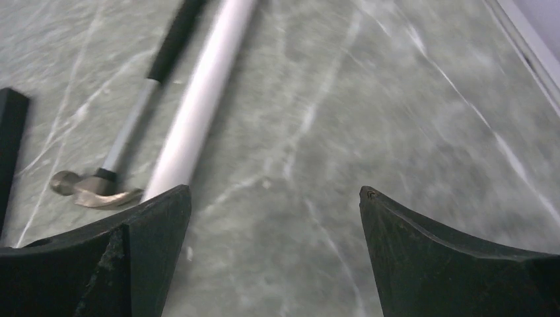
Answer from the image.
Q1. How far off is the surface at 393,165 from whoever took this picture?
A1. 19.4 cm

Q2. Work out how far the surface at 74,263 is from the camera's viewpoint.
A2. 6.8 cm

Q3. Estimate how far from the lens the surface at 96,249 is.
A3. 7.6 cm

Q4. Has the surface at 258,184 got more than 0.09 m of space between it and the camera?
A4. yes

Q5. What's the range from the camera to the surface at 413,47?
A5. 22.6 cm

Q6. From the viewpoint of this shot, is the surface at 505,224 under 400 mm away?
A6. yes

